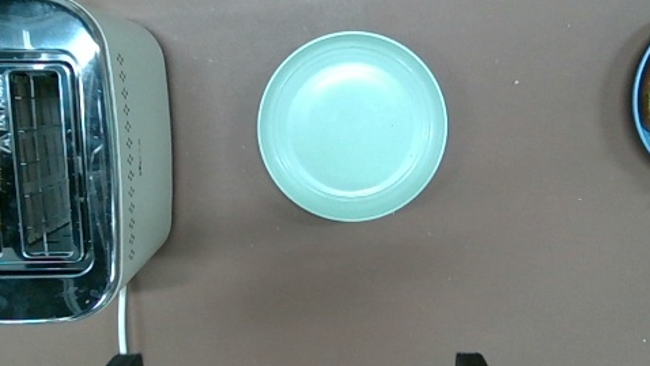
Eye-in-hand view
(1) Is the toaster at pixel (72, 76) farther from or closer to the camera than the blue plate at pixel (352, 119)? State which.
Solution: Closer
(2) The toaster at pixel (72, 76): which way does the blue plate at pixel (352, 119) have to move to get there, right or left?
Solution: Left
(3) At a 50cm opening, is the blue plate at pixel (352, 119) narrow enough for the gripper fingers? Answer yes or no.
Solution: Yes
